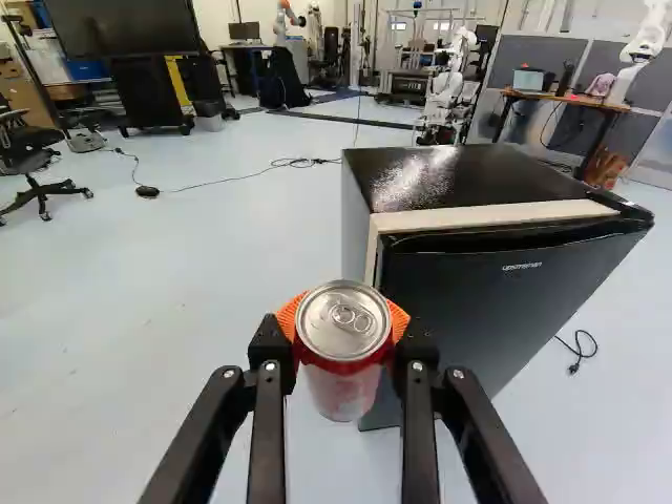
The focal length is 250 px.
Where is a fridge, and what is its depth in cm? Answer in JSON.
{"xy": [484, 240], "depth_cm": 38.9}
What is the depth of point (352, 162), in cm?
60.7
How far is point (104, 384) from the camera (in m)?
0.956
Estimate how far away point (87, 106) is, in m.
4.052
